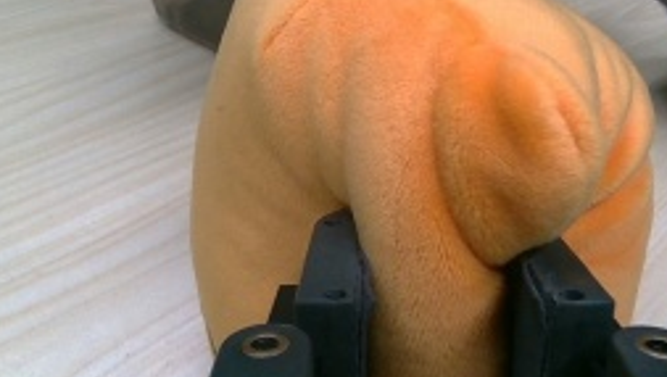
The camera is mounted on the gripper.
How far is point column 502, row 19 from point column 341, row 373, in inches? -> 2 inches
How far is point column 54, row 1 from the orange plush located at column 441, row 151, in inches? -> 12 inches
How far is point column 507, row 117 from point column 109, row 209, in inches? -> 7 inches
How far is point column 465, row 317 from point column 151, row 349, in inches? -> 5 inches
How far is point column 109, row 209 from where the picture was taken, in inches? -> 9 inches
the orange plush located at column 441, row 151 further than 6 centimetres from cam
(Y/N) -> Y
